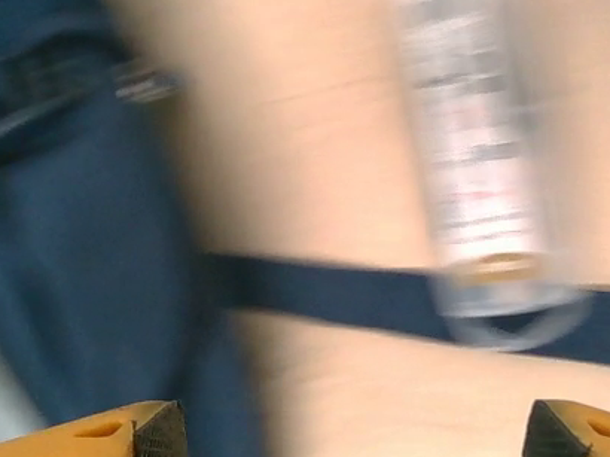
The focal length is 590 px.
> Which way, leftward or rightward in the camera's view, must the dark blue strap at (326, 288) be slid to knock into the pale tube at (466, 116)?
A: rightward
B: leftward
A
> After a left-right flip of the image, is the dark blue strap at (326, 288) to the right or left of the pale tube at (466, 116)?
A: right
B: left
A
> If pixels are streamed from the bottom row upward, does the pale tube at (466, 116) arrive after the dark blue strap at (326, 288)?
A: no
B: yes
B
